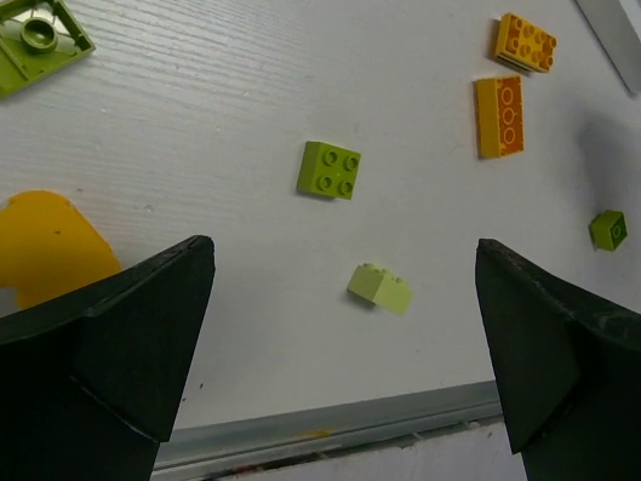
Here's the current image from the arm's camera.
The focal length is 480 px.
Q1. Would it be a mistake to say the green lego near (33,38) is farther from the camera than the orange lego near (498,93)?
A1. Yes

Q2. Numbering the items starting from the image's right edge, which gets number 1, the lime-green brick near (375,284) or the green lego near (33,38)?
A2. The lime-green brick

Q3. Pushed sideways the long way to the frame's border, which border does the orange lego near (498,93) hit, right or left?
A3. Left

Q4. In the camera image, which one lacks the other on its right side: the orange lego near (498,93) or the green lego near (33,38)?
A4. The orange lego

